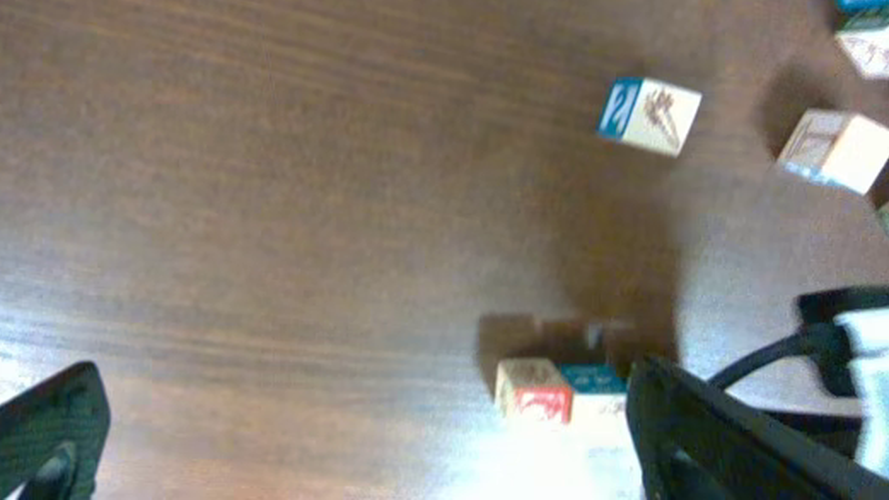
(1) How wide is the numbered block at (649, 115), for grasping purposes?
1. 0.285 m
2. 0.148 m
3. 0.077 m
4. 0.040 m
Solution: 4
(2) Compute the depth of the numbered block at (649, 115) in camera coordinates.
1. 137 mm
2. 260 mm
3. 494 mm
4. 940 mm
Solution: 2
